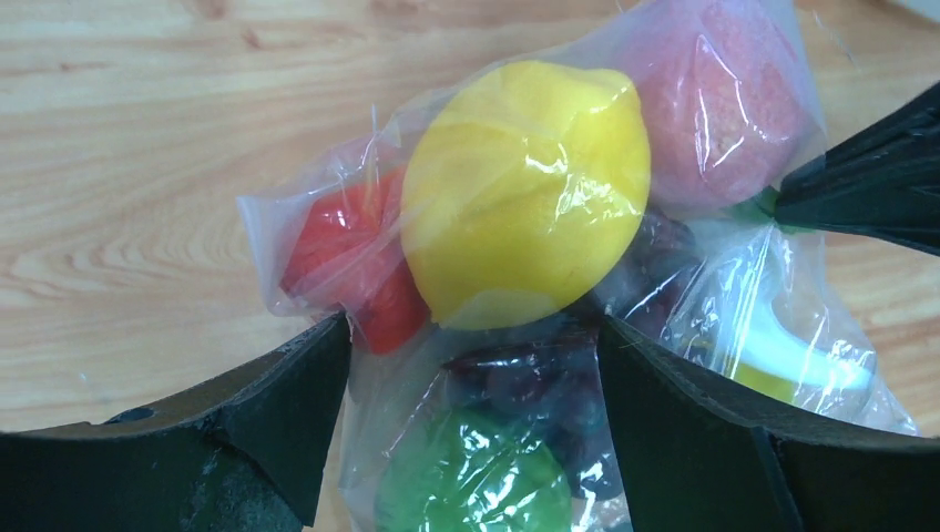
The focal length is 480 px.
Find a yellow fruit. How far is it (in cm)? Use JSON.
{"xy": [527, 191], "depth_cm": 11.9}
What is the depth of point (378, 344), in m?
0.15
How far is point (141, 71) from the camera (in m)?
0.21
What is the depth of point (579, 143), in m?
0.12
